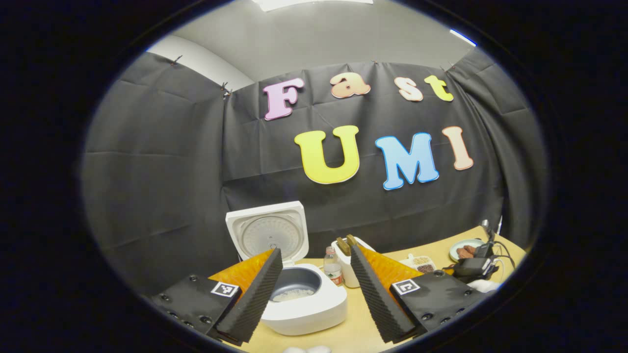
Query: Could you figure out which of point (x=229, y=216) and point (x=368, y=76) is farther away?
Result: point (x=368, y=76)
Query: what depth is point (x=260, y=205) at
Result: 89.6 cm
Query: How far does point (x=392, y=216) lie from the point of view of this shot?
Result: 77.1 cm
